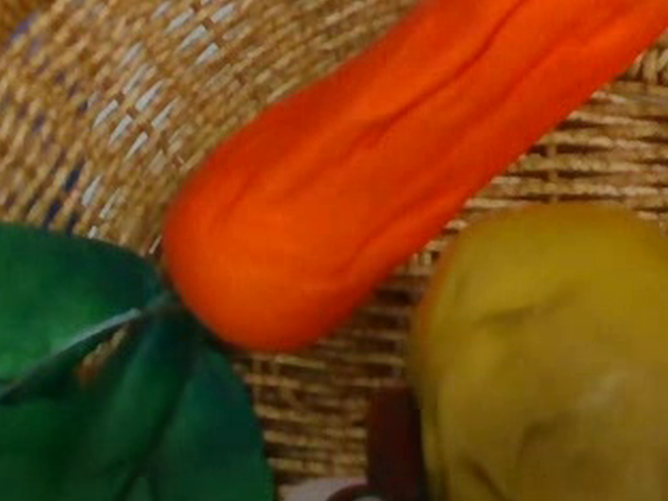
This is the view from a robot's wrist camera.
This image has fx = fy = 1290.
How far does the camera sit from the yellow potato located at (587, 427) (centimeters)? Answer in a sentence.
Along the camera's viewing axis, the yellow potato located at (587, 427) is 15.5 cm out.
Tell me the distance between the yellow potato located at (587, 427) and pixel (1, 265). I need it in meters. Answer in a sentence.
The straight-line distance between the yellow potato located at (587, 427) and pixel (1, 265) is 0.124 m.
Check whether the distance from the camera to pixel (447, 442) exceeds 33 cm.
No.
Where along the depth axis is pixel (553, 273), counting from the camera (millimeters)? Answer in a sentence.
Seen from the camera, pixel (553, 273) lies at a depth of 169 mm.
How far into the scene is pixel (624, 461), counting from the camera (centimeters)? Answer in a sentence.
From the lens, pixel (624, 461) is about 15.2 cm away.
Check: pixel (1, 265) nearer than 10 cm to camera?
No.
